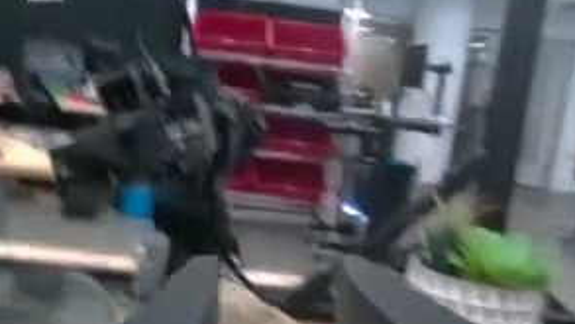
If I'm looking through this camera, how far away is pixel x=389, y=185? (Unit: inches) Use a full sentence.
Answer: From the viewpoint of this photo, pixel x=389, y=185 is 181.7 in away.
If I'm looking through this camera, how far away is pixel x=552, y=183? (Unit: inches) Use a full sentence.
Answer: From the viewpoint of this photo, pixel x=552, y=183 is 187.9 in away.
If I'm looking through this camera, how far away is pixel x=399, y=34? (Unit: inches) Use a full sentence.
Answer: From the viewpoint of this photo, pixel x=399, y=34 is 194.2 in away.
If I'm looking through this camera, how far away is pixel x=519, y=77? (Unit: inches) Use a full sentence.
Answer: From the viewpoint of this photo, pixel x=519, y=77 is 28.3 in away.
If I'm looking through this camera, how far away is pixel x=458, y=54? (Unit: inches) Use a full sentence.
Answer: From the viewpoint of this photo, pixel x=458, y=54 is 197.1 in away.
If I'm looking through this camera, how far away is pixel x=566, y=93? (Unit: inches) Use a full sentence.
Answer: From the viewpoint of this photo, pixel x=566, y=93 is 195.1 in away.
